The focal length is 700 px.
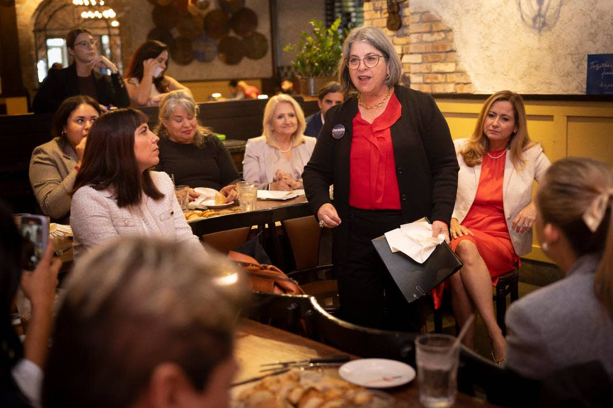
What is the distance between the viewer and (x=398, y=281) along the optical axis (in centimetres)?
281

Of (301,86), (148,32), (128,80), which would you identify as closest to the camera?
(128,80)

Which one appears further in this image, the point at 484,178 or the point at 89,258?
the point at 484,178

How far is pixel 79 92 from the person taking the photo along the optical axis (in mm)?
5587

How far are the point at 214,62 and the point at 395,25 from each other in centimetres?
686

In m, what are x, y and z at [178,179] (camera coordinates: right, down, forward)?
(-0.85, -0.17, 4.62)

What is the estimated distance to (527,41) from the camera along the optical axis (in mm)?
4918

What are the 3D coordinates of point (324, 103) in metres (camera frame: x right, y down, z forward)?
(0.15, -0.80, 5.52)

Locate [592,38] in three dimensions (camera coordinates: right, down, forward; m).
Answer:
(1.86, -1.08, 4.52)

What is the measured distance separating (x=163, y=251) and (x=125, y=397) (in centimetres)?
18

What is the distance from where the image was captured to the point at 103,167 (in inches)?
110

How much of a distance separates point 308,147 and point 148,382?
13.4ft

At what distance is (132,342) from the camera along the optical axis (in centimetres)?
81

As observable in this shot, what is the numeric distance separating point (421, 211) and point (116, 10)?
31.8ft

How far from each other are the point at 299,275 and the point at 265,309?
150cm

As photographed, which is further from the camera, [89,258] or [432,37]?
[432,37]

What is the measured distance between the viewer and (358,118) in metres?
2.95

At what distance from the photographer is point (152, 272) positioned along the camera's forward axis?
2.78 ft

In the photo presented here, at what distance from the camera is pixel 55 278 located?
5.34 feet

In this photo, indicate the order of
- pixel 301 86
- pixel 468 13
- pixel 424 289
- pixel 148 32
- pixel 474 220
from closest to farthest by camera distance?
pixel 424 289, pixel 474 220, pixel 468 13, pixel 301 86, pixel 148 32

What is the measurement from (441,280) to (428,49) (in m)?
3.24

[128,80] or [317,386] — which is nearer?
[317,386]

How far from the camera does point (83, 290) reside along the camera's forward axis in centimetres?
86
